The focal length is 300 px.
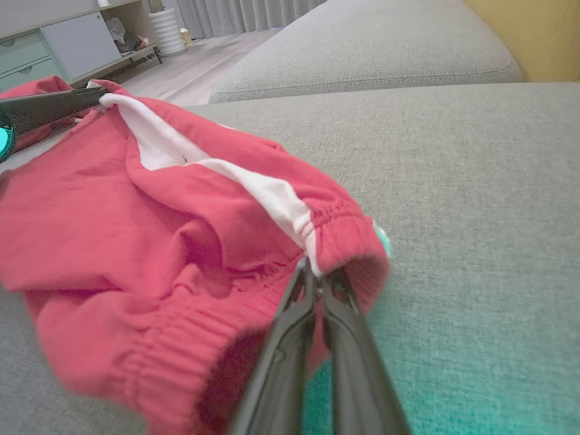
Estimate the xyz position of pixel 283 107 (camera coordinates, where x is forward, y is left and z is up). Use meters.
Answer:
(0.302, 0.006, 0.107)

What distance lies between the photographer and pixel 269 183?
120mm

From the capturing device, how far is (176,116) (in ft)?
0.669

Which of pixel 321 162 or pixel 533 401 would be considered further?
pixel 321 162

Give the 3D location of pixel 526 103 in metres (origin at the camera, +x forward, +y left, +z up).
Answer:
(0.215, -0.180, 0.088)

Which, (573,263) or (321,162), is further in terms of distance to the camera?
(321,162)

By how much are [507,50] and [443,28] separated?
128mm

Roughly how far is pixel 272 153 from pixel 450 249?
92mm

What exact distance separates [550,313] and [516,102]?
0.636ft

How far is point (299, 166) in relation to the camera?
13.4 cm

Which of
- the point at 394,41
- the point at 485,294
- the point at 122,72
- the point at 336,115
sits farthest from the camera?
the point at 122,72

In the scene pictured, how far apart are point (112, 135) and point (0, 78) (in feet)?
7.517

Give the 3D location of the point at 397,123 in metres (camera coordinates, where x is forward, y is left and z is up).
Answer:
(0.216, -0.079, 0.068)

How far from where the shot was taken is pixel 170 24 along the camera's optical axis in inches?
120.48

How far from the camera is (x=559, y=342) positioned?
0.085 metres

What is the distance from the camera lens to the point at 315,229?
0.098 m

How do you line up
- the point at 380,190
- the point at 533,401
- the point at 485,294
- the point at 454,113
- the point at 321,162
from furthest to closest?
the point at 454,113 > the point at 321,162 > the point at 380,190 > the point at 485,294 > the point at 533,401

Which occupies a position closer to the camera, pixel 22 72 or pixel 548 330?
pixel 548 330

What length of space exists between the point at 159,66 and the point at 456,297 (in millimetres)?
3314

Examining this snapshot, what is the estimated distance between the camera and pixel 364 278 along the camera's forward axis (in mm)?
97

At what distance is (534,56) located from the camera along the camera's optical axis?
0.441m

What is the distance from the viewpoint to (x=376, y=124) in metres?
0.221

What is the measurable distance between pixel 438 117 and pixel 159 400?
0.759 feet
